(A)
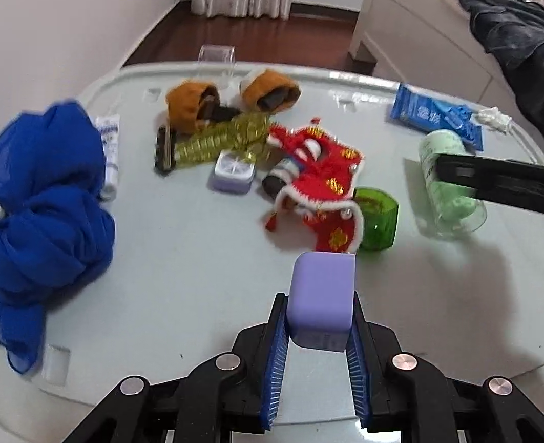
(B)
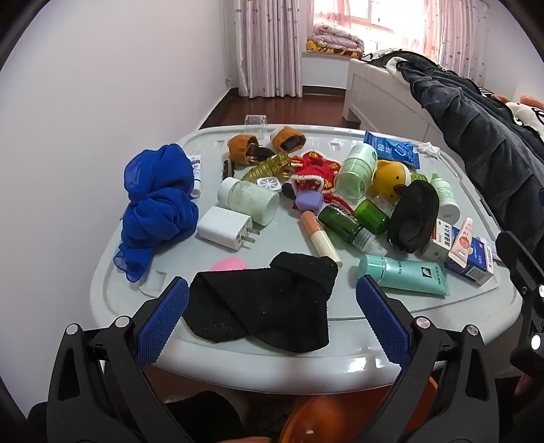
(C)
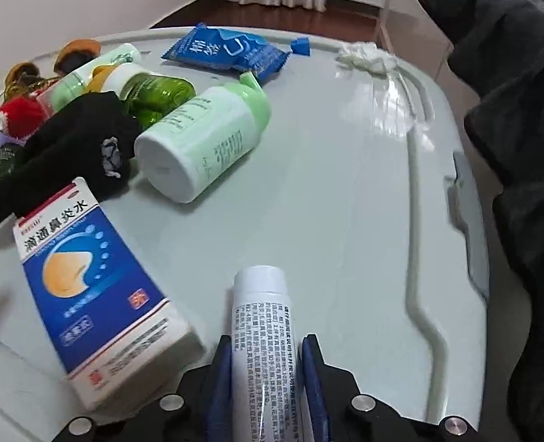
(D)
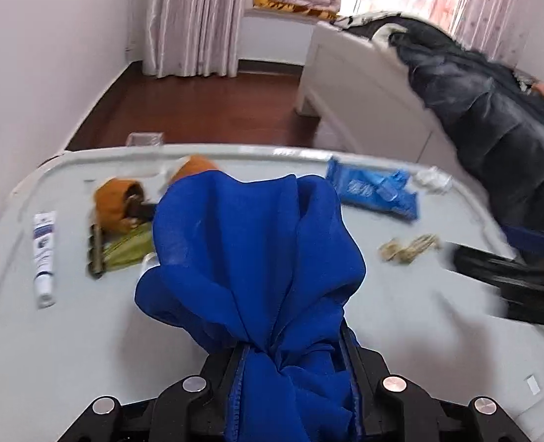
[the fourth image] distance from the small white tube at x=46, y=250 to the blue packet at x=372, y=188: 350 millimeters
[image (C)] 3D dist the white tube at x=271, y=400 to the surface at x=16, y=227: 157 millimeters
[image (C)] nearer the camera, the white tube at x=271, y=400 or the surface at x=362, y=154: The white tube at x=271, y=400
